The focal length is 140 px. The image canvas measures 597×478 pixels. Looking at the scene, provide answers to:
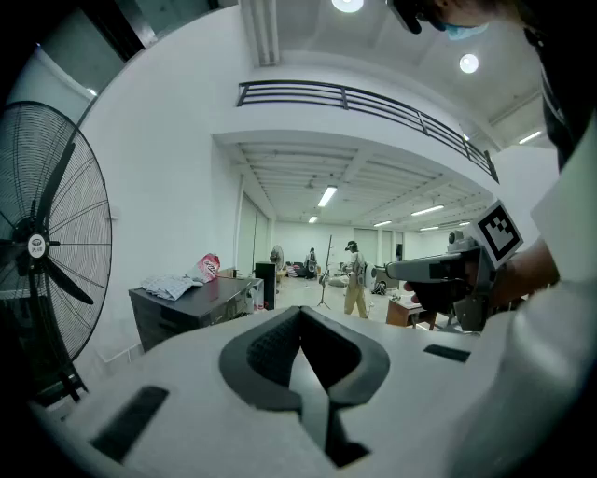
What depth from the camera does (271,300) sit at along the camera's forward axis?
2.700 metres

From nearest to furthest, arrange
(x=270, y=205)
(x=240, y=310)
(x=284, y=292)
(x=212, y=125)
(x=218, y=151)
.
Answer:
(x=240, y=310)
(x=212, y=125)
(x=218, y=151)
(x=284, y=292)
(x=270, y=205)

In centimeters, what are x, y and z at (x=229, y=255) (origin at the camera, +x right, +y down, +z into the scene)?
(-114.9, 27.8, 221.3)

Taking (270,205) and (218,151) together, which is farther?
(270,205)

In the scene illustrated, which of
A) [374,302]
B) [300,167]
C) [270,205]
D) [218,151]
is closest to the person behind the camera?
[218,151]

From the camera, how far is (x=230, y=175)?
6.703 ft

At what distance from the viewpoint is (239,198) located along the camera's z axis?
2.471 metres

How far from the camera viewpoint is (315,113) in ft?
4.318

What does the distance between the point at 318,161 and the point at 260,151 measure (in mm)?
1021

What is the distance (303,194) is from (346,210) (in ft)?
6.473

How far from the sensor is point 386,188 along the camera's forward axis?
2.962 meters

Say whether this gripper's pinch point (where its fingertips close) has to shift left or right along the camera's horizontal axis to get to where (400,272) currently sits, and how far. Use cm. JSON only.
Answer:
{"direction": "right", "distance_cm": 12.9}

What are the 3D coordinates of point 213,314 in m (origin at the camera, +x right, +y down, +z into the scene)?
(-0.337, 0.301, 0.473)

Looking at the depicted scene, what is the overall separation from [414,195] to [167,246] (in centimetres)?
463.8

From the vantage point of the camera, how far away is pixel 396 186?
279.7 cm

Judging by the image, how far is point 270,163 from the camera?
8.094 feet

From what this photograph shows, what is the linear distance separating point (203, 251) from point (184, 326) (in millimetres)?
1313

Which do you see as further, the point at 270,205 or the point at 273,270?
the point at 270,205

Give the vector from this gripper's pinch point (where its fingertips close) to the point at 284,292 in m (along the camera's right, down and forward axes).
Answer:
(-0.416, 1.573, 3.959)

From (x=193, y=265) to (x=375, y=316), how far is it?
3.370 metres

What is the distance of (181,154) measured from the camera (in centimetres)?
95.3

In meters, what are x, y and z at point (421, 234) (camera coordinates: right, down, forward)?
(5.545, -0.179, 5.128)

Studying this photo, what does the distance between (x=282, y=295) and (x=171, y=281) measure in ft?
11.523

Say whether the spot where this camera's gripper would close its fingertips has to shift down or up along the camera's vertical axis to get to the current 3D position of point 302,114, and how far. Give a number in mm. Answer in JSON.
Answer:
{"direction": "up", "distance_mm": 1500}

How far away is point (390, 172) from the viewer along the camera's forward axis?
2.299 metres

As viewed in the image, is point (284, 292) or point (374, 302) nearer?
point (374, 302)

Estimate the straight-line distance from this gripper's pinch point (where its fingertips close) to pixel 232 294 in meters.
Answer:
0.700
